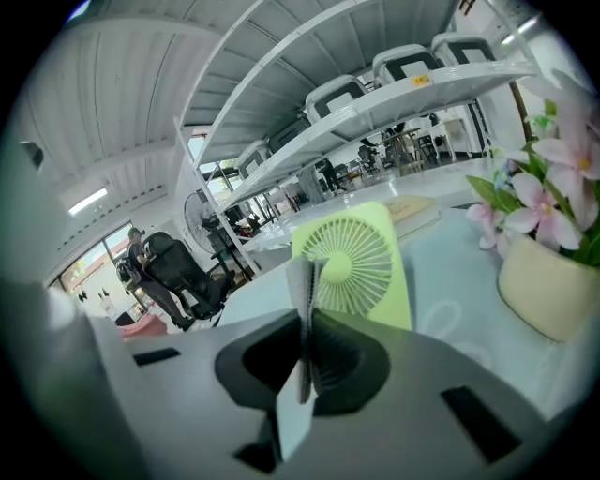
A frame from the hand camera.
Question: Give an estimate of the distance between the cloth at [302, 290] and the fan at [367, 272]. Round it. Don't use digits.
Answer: seven centimetres

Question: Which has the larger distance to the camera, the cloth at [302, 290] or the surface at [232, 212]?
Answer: the surface at [232, 212]

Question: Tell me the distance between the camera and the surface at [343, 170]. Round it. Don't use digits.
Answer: four hundred forty-nine centimetres

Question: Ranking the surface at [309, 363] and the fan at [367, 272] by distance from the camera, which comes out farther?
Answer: the fan at [367, 272]

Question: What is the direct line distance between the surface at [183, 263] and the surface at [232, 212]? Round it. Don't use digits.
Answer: three hundred eighty-seven centimetres

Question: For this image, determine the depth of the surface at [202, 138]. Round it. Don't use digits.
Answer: three hundred eighty-four centimetres

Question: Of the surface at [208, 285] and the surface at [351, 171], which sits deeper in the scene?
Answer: the surface at [351, 171]

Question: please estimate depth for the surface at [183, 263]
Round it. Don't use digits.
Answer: ninety centimetres

